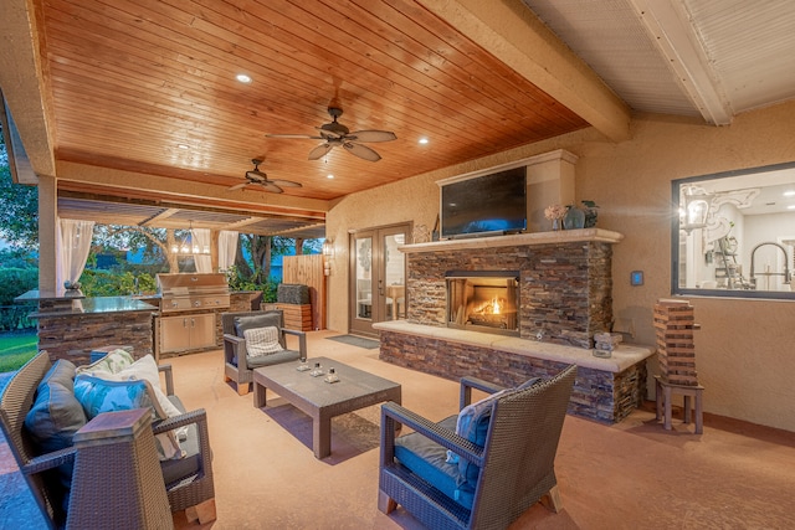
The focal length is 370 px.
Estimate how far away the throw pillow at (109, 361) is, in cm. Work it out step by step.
Endpoints: (78, 368), (134, 361)
Real span: about 36.7 cm
Span in pixels = sqrt((134 - 78)^2 + (368 - 361)^2) = 56 px
Distance from the camera = focal length * real span / span in pixels = 370 * 36.7 / 56 = 242.5 cm
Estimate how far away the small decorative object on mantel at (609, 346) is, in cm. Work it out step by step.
Endpoints: (593, 339), (622, 339)
Real span: about 27.5 cm
Span in pixels = 622 - 593 = 29 px
Distance from the camera = focal length * real span / span in pixels = 370 * 27.5 / 29 = 350.9 cm
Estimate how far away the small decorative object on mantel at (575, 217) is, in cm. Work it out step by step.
Endpoints: (574, 205), (574, 229)
Real span: about 25.7 cm
Span in pixels = 229 - 205 = 24 px
Distance from the camera = focal length * real span / span in pixels = 370 * 25.7 / 24 = 396.2 cm
